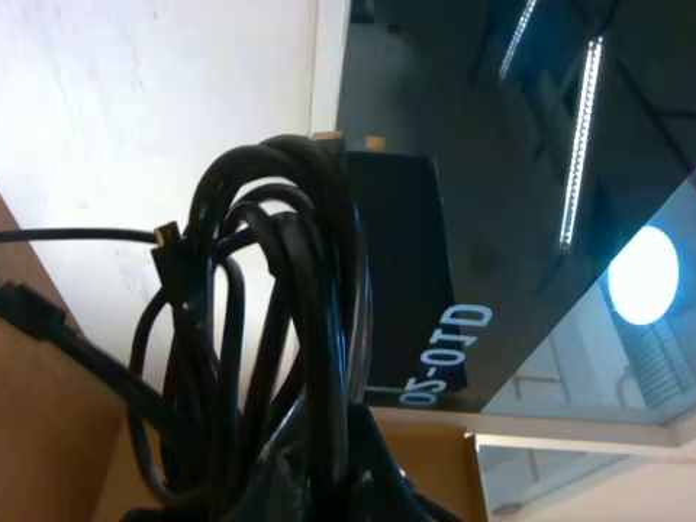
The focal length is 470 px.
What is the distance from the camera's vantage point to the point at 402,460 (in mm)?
1040

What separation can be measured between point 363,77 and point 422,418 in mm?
864

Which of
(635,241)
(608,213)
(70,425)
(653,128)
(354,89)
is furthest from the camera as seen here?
(70,425)

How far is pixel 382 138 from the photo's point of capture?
522 millimetres

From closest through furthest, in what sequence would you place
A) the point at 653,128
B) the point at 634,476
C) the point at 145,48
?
the point at 145,48 → the point at 653,128 → the point at 634,476

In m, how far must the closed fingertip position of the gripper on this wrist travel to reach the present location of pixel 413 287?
0.661

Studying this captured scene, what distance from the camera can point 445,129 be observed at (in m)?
0.513

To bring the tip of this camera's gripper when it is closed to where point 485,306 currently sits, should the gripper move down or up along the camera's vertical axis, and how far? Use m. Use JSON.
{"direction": "down", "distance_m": 0.042}

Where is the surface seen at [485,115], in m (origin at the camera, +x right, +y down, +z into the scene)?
(0.144, -0.154, 0.498)

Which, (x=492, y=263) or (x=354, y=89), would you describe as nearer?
(x=354, y=89)

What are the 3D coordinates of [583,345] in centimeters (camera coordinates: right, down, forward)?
(44.3, 16.0, 88.7)

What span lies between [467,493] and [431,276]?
566 millimetres

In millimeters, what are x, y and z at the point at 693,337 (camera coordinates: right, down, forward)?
(633, 139, 863)

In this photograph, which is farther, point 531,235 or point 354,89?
point 531,235

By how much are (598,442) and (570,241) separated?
2.347 ft

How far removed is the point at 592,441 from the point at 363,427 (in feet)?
4.125

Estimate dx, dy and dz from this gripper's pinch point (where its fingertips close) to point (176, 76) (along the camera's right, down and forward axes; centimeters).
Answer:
(-15.7, -20.6, 33.9)

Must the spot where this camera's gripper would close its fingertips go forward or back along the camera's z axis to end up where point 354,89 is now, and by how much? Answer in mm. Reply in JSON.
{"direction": "forward", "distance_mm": 375}

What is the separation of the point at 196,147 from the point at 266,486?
1.584 feet

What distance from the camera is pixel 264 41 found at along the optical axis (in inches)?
16.16

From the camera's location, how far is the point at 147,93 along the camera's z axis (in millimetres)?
448

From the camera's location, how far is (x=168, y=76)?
43.4cm

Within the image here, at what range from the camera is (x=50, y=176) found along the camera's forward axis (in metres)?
0.528

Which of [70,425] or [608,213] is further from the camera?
[70,425]

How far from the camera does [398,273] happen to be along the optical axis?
71.8 cm

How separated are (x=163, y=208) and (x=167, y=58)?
196mm

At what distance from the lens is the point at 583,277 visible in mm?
722
